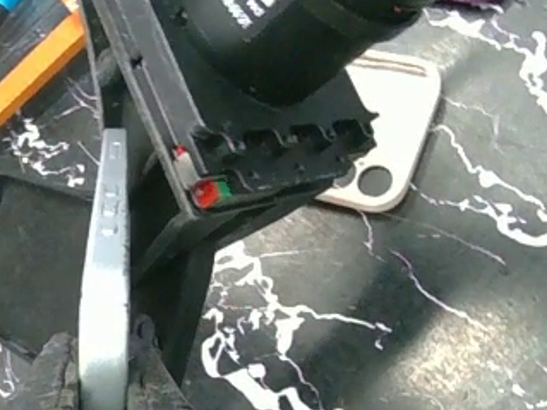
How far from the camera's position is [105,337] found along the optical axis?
0.11 m

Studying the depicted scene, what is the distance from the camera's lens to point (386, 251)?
35.8cm

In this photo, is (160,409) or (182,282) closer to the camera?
(160,409)

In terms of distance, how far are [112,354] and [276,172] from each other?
112mm

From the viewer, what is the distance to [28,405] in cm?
9.9

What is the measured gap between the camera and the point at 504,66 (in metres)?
0.37

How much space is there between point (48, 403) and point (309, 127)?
0.465 feet

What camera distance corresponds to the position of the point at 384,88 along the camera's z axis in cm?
38.2

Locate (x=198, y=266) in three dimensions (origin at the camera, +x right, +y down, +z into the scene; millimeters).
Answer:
(-25, 20, 244)

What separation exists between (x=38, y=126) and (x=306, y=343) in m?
0.22

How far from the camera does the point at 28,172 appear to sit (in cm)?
44.1

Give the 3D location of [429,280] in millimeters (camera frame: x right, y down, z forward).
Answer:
(67, 34, 349)

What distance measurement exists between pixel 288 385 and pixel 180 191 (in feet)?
0.56

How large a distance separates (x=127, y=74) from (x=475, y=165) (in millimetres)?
193

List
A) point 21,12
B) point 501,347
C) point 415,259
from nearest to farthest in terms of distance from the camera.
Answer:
1. point 501,347
2. point 415,259
3. point 21,12

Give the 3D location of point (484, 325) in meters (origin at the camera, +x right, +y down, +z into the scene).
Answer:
(0.087, 0.052, 0.335)

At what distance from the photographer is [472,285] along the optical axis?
0.34 m

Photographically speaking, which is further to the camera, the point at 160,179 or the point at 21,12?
the point at 21,12

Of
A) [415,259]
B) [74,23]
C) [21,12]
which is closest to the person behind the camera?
[415,259]

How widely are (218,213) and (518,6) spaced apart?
22.8cm

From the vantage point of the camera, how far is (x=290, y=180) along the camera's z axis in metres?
0.22

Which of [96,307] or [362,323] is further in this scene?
[362,323]

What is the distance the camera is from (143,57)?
0.672 ft
